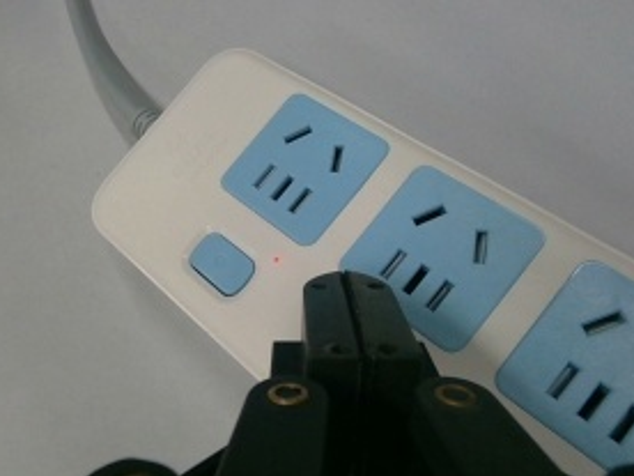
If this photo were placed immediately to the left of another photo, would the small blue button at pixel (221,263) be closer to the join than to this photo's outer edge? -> No
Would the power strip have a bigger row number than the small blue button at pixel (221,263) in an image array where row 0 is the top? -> No
